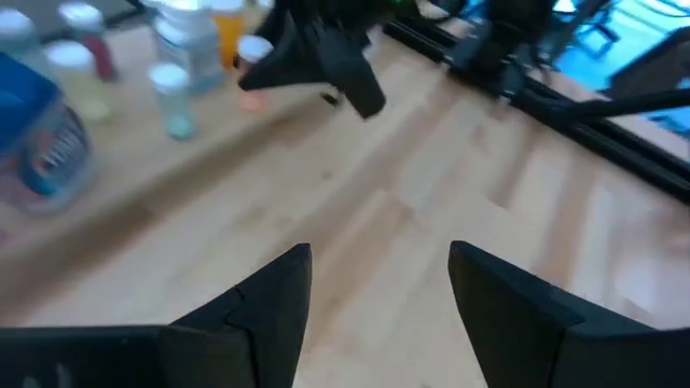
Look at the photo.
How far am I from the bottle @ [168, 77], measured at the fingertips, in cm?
24.9cm
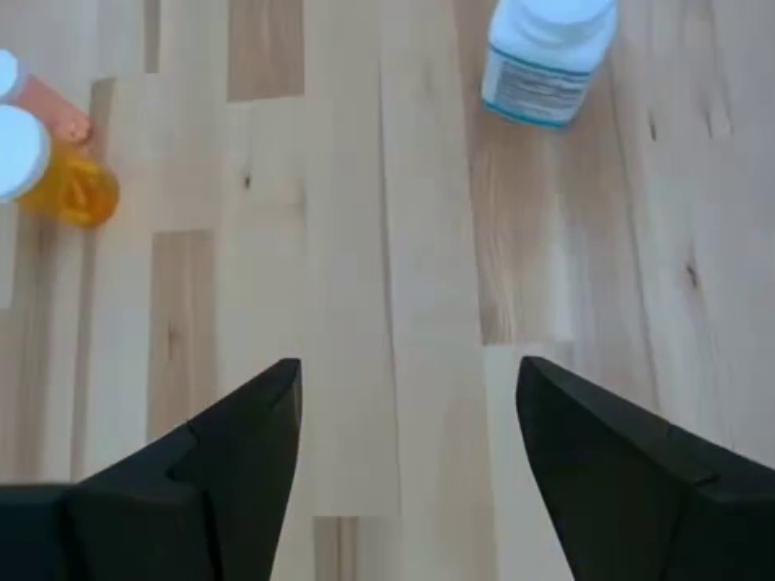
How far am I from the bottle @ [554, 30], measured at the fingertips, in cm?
16.4cm
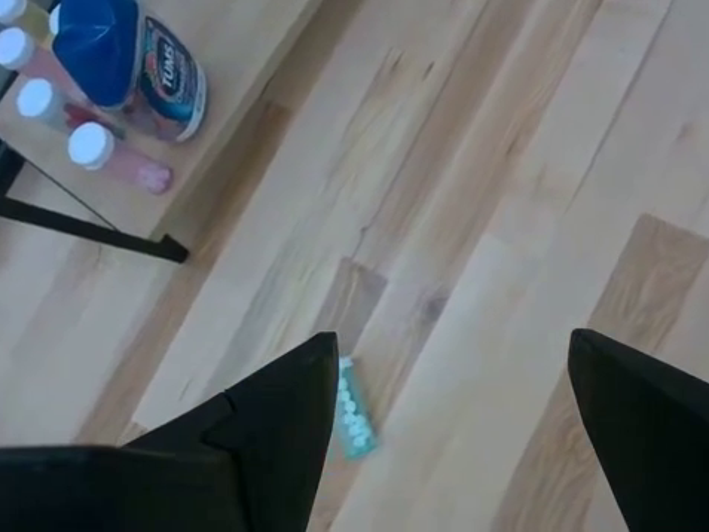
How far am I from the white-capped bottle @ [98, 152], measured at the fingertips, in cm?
27.5cm
